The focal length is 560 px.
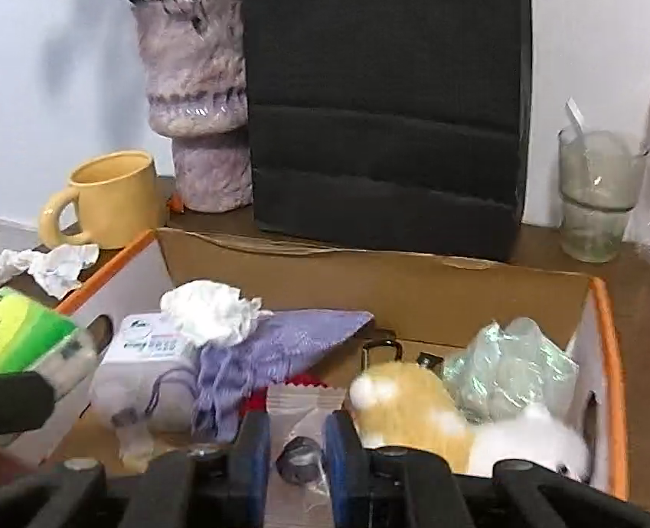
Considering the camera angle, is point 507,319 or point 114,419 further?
point 507,319

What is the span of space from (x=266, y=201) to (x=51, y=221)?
220 millimetres

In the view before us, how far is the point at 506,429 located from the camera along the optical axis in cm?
26.5

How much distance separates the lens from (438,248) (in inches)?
20.00

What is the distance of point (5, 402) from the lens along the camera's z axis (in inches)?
5.34

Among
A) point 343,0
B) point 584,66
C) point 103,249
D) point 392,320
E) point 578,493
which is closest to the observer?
point 578,493

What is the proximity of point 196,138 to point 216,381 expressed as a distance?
35.4 centimetres

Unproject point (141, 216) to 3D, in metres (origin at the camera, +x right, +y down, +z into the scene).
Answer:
(-0.190, -0.050, 0.571)

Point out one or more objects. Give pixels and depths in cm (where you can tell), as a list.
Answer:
- yellow-and-white plush toy (419,412): 27.0 cm
- white packet (143,359): 33.9 cm
- crinkled clear-green wrapper (518,359)
- small clear-wrapped snack packet (296,474)
- purple drawstring pouch (266,351): 32.8 cm
- crumpled white tissue (212,309): 33.1 cm

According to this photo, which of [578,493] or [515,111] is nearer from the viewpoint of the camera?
[578,493]

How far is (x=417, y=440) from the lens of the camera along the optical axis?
9.96 inches

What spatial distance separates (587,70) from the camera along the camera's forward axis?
1.577 feet

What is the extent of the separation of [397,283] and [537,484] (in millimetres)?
309

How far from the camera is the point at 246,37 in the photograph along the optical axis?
1.623 feet

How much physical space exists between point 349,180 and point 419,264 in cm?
16.8

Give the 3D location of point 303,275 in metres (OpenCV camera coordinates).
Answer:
(-0.015, 0.009, 0.413)

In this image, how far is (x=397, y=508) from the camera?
0.290 ft

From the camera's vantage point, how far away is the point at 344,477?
0.315ft
